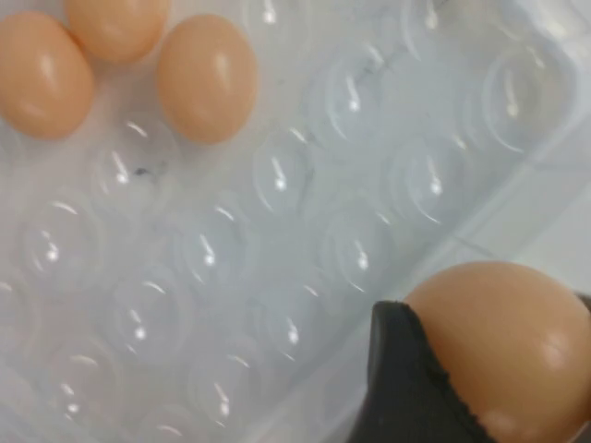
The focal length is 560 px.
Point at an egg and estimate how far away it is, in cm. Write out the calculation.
Pixel: (208, 69)
Opposite edges: (157, 79), (257, 79)
Size in pixels = 257 − 157 = 100 px
Actual size ≈ 4.1 cm
Distance from the camera = focal length × actual size ÷ size in pixels = 560 × 4.1 ÷ 100 = 23.0 cm
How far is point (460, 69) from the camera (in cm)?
25.6
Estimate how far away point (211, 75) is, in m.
0.217
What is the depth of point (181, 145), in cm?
26.3
